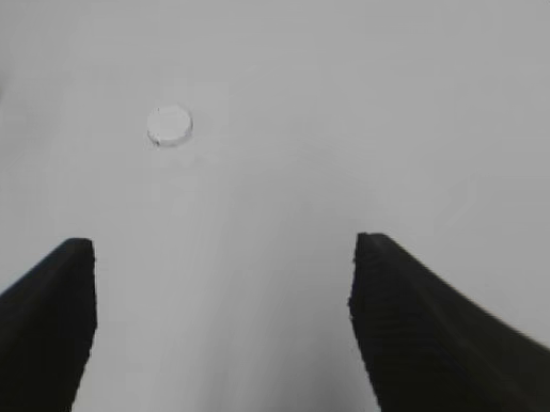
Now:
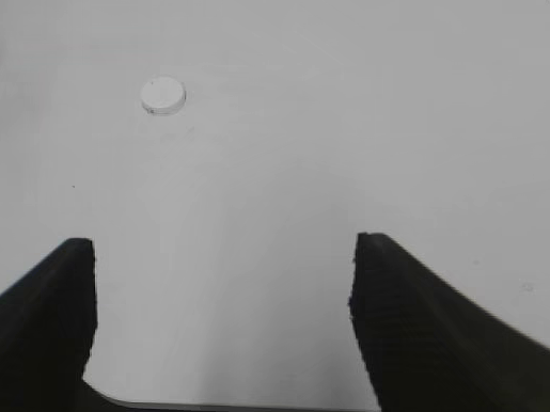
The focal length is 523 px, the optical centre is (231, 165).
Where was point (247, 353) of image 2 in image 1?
[248, 406]
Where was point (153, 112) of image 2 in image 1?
[159, 144]
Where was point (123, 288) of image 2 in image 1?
[123, 331]
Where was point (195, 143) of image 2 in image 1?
[201, 177]
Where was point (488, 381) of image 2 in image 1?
on the gripper
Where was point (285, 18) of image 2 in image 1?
[295, 47]
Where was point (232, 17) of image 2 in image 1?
[241, 44]
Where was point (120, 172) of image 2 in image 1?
[123, 206]
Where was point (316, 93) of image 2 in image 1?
[325, 128]
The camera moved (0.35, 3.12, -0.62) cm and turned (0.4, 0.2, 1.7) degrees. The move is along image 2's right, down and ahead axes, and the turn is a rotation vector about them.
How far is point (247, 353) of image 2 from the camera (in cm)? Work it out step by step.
In image 1: (248, 406)
Lens distortion: small
With the camera's turn undone = (248, 406) rotated by (-0.4, -0.2, -1.7) degrees = (253, 410)
Parallax in y = 410 - 353 = 57 px
Pixels from centre = 410 - 165 = 245 px
Depth = (focal length * move down - pixels from centre * move ahead) / parallax = (523 * 3.12 - 245 * (-0.62)) / 57 = (1631.76 - (-151.9)) / 57 = 1783.66 / 57 = 31.3 cm
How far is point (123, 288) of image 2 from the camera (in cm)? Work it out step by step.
In image 1: (123, 331)
Lens distortion: small
With the camera's turn undone = (123, 331) rotated by (-0.4, -0.2, -1.7) degrees = (126, 338)
Parallax in y = 338 - 288 = 50 px
Pixels from centre = 338 - 165 = 173 px
Depth = (focal length * move down - pixels from centre * move ahead) / parallax = (523 * 3.12 - 173 * (-0.62)) / 50 = (1631.76 - (-107.26)) / 50 = 1739.02 / 50 = 34.8 cm
